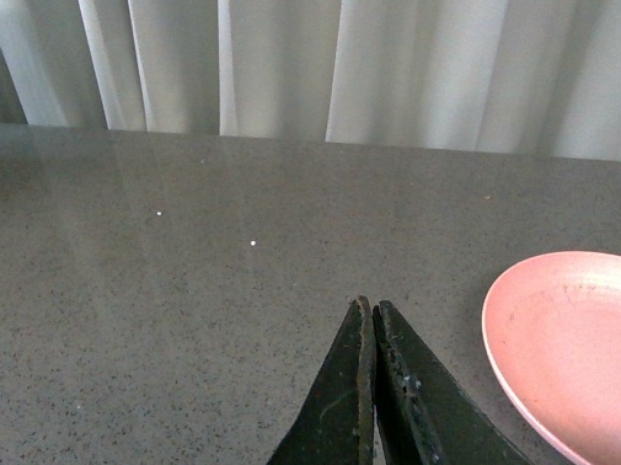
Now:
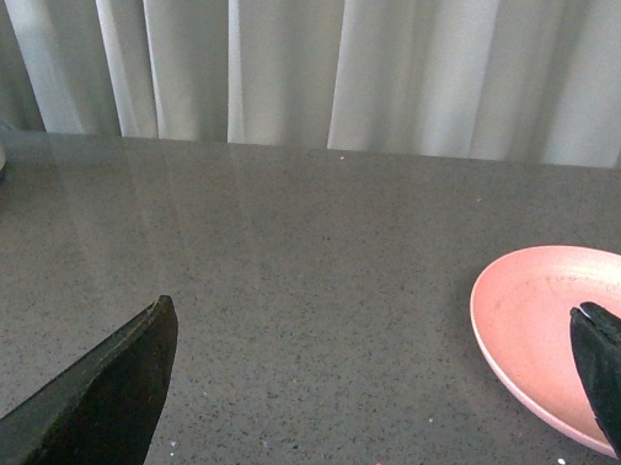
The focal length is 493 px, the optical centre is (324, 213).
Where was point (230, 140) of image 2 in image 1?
[222, 133]
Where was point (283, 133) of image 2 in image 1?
[278, 125]
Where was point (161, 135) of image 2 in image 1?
[149, 127]
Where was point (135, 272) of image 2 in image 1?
[117, 281]
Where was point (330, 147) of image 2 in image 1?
[328, 139]
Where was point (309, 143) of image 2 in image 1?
[306, 135]
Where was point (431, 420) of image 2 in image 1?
hidden
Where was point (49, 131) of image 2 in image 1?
[30, 122]
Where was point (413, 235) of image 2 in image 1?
[418, 238]
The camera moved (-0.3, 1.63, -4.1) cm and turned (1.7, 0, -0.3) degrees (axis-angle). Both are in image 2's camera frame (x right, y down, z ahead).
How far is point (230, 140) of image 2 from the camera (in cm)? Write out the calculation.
In image 1: (222, 133)
Lens distortion: small
With the camera's turn undone = (222, 133) rotated by (-1.7, 0, 0.3) degrees = (223, 147)
Shift in x = 223 - 230 = -7 px, too small to triangulate
Estimated depth: about 76.8 cm
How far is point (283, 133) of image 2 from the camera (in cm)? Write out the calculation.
In image 1: (278, 125)
Lens distortion: small
With the camera's turn undone = (278, 125) rotated by (-1.7, 0, 0.3) degrees = (279, 140)
Shift in y = 140 - 133 = 7 px, too small to triangulate
Estimated depth: about 75.9 cm
